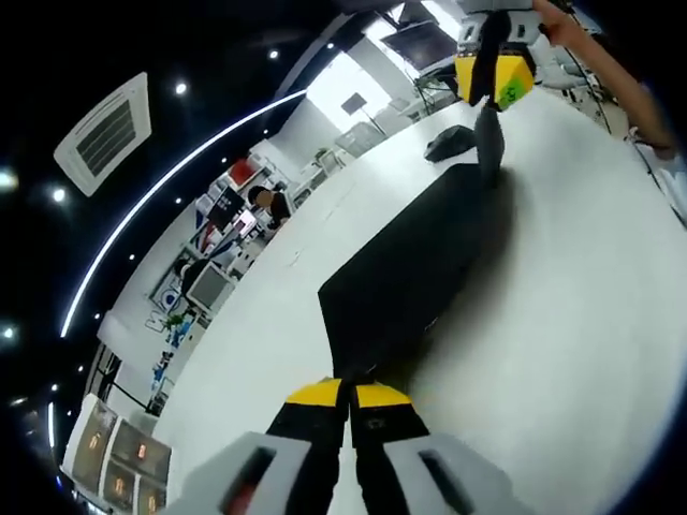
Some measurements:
Query: need distance point (229, 238) to the mouse at (449, 142)
Result: About 5093 mm.
Query: The mouse at (449, 142) is it farther from camera than point (310, 137)? Yes or no?
Result: No.
Query: How much distance separates the camera from point (191, 180)?
Result: About 3677 mm.
Query: Estimate the camera's range to point (535, 226).
Result: About 117 mm.
